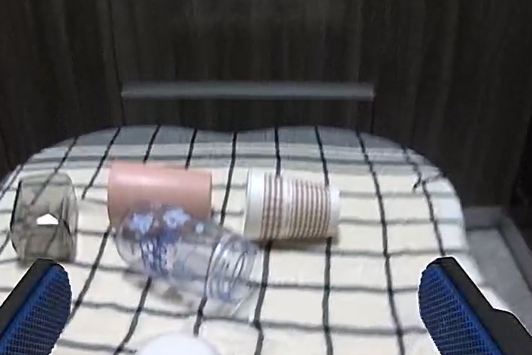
To fit around the brown-checked paper cup at (289, 207), the fingers should spread 6.2 cm.
The longest measurement of the brown-checked paper cup at (289, 207) is around 9.5 cm.
Straight-line distance, the pink cup at (134, 183) to the brown-checked paper cup at (289, 207): 16.0 cm.
